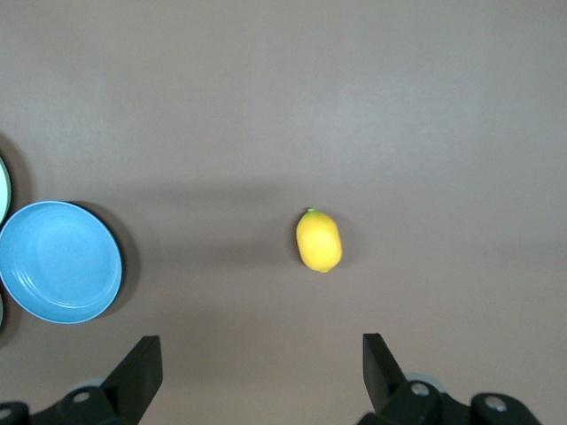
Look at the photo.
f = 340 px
Q: How long do you think the yellow lemon at pixel (319, 241) is? Report lengths in inches. Number only.
A: 3.7
Q: Figure out whether the empty blue plate at pixel (60, 262) or the yellow lemon at pixel (319, 241) is nearer the camera.
A: yellow lemon
Q: need width of the yellow lemon at pixel (319, 241)
Report lengths in inches. Number only.
A: 2.4
